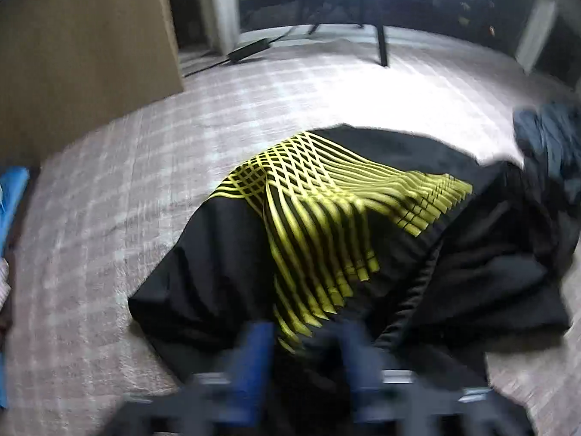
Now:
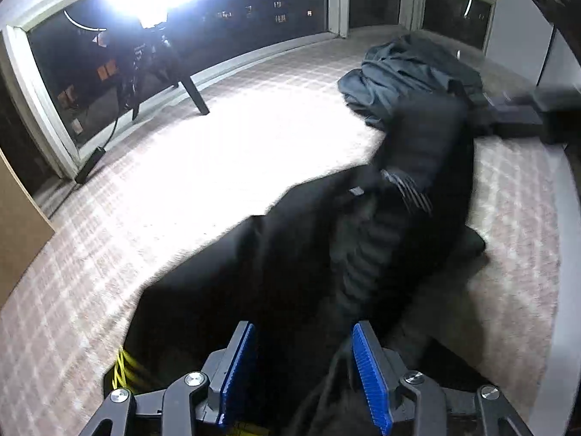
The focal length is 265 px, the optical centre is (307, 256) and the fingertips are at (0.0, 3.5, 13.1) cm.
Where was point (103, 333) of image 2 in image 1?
[191, 203]
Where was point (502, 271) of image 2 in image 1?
[562, 369]
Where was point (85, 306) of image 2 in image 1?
[185, 168]
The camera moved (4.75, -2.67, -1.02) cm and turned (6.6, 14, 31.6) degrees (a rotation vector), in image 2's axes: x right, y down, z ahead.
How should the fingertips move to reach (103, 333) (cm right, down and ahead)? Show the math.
In image 1: (191, 203)
Lens distortion: too large to triangulate
Depth by eye ≈ 20.5 cm
Right of the camera ≈ -21.0 cm
Down from the camera ≈ 8.0 cm
Offset = (right, down, depth) - fingertips = (-21.0, 8.0, 20.5) - (0.0, 3.5, 13.1) = (-21.0, 4.5, 7.4) cm
Would the fingertips close on that exact spot? no
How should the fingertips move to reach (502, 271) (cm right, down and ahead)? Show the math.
In image 1: (562, 369)
Lens distortion: too large to triangulate
Depth by eye ≈ 22.7 cm
Right of the camera ≈ 20.9 cm
Down from the camera ≈ 1.6 cm
Offset = (right, down, depth) - fingertips = (20.9, 1.6, 22.7) - (0.0, 3.5, 13.1) = (20.9, -1.9, 9.6) cm
Would the fingertips close on that exact spot? no
